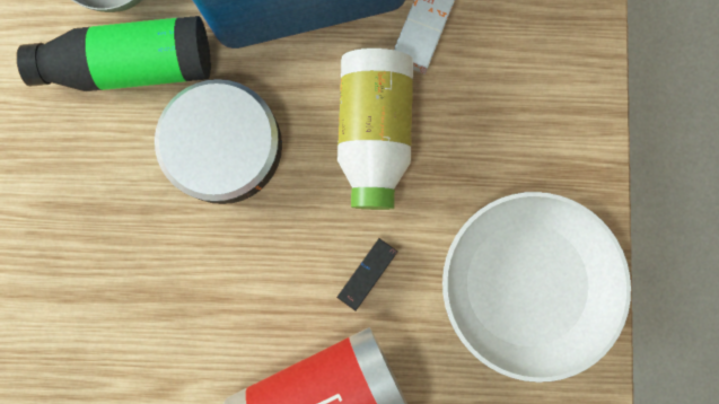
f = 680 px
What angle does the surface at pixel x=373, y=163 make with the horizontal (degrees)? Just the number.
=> 31
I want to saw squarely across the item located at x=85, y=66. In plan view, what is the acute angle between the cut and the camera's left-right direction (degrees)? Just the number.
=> 86
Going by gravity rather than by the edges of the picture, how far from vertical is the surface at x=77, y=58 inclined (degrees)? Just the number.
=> 75
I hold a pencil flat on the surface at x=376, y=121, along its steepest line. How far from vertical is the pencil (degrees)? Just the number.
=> 89
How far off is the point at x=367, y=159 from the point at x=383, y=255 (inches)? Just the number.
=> 2.8
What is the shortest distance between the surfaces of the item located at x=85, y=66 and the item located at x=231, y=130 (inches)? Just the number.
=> 0.2
